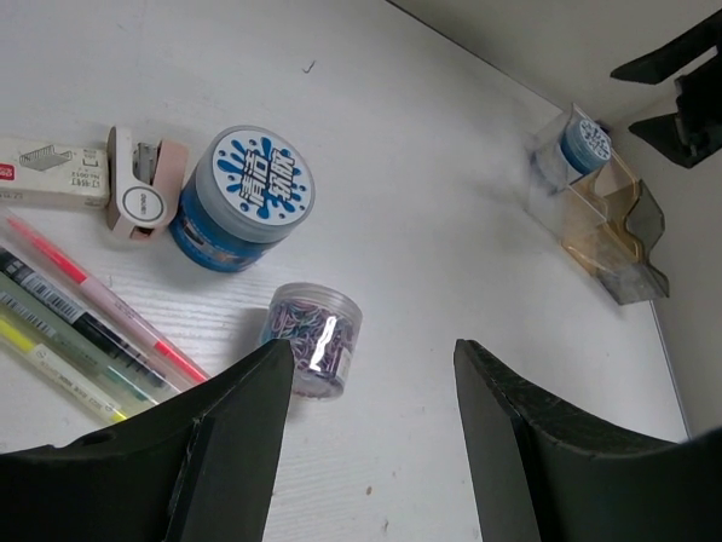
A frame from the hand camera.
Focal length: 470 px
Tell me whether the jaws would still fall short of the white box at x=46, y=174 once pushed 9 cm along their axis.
Yes
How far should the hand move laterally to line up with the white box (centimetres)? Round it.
17 cm left
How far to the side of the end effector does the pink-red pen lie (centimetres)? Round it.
15 cm left
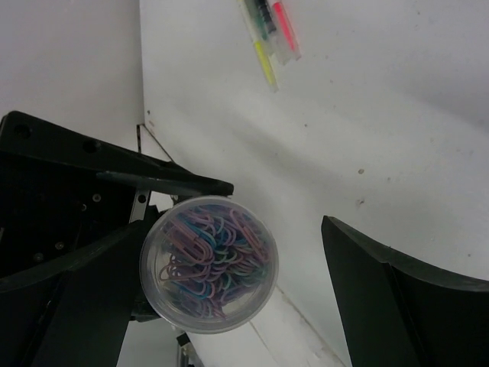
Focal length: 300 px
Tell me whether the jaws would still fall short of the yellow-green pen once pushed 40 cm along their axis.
No
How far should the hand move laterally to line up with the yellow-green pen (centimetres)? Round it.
2 cm right
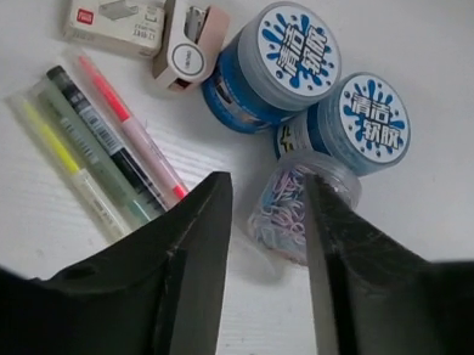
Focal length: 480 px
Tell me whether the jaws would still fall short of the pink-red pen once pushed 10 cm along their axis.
No
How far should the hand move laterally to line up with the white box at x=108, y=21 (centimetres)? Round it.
10 cm left
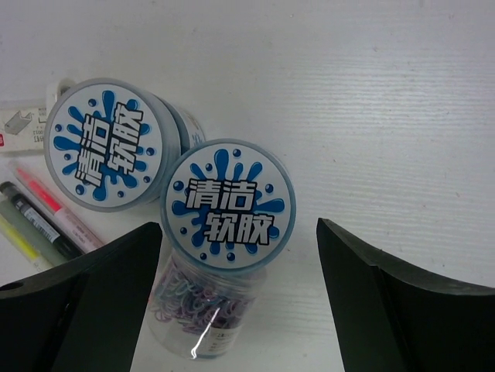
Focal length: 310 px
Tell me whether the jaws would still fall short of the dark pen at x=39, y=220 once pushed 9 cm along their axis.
No
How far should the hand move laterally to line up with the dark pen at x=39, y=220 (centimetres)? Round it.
15 cm left
